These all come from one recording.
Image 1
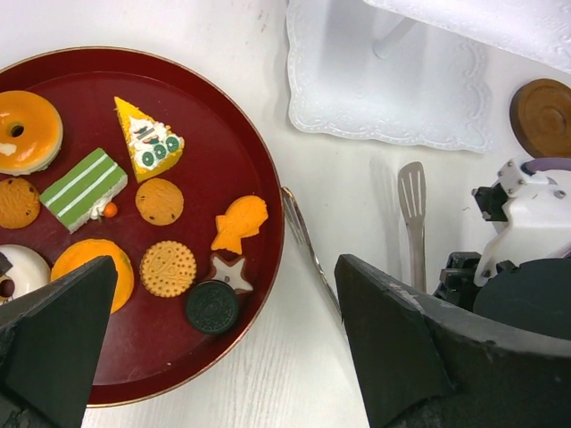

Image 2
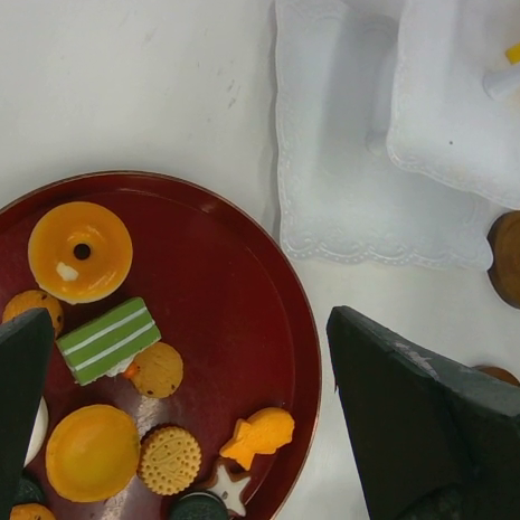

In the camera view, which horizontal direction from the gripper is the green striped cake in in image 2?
left
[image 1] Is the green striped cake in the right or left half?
left
